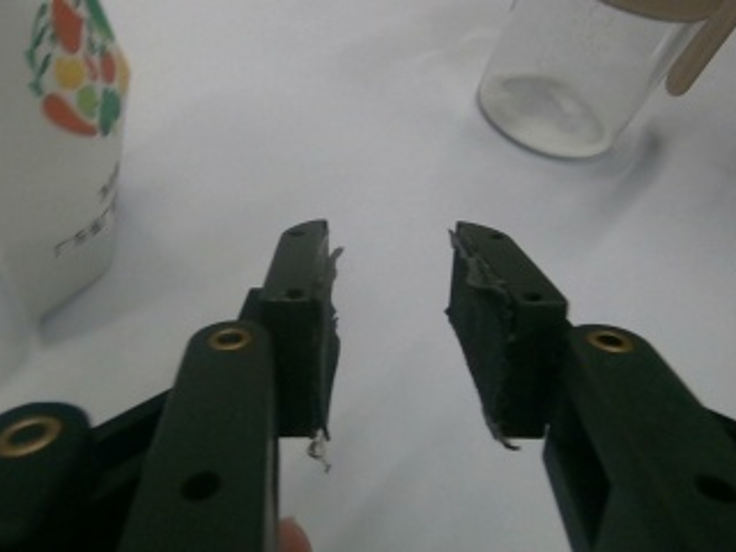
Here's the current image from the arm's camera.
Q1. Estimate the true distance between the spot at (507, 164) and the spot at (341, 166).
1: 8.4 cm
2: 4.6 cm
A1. 1

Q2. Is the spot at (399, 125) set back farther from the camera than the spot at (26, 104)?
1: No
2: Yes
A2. 2

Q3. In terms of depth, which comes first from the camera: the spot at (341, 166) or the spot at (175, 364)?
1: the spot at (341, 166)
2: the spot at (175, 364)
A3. 2

